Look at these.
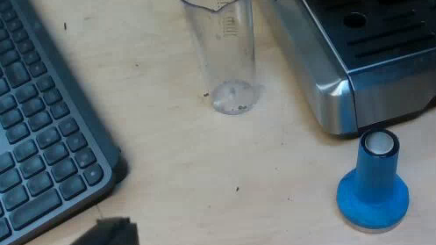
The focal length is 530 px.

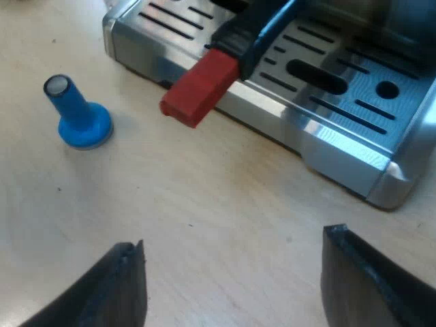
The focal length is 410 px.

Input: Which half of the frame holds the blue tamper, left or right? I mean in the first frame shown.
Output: Right.
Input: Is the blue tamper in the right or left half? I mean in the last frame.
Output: Left.
